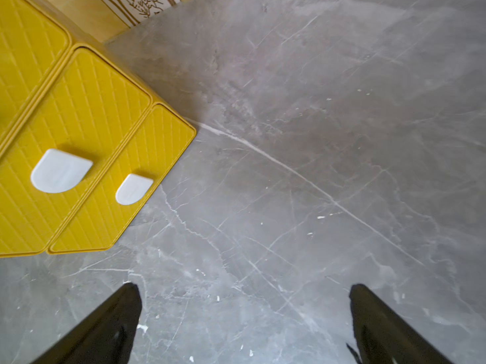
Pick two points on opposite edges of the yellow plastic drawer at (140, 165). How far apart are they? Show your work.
Physical span: about 18.3 cm
Edge pixels: (77, 251), (177, 116)
Span in the image = sqrt((177 - 77)^2 + (251 - 116)^2) = 168 px
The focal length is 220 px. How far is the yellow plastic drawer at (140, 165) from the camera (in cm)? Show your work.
Depth = focal length * physical span / span in the image = 220 * 18.3 / 168 = 24.0 cm
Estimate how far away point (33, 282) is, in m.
0.333
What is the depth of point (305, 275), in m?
0.200
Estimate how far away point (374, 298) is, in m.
0.084
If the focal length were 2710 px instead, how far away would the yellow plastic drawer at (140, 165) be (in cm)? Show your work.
Depth = focal length * physical span / span in the image = 2710 * 18.3 / 168 = 295.2 cm
